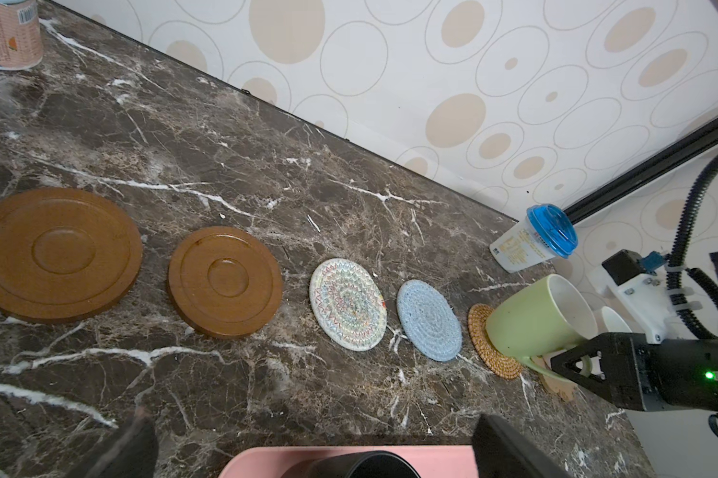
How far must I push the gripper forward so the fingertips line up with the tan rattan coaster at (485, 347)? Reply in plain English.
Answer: Roughly 11.4 inches.
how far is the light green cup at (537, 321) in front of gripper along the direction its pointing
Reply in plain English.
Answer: Roughly 10.1 inches ahead of the tips.
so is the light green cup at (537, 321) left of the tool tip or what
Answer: no
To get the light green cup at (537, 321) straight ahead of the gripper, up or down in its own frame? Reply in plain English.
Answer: In the end effector's frame, pointing straight at the light green cup at (537, 321) requires the gripper to move down.
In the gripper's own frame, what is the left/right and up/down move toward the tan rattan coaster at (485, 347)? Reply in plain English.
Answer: It's 9.5 inches to the right and 9.2 inches down.
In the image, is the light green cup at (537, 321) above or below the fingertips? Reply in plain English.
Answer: In the image, the light green cup at (537, 321) is above the fingertips.
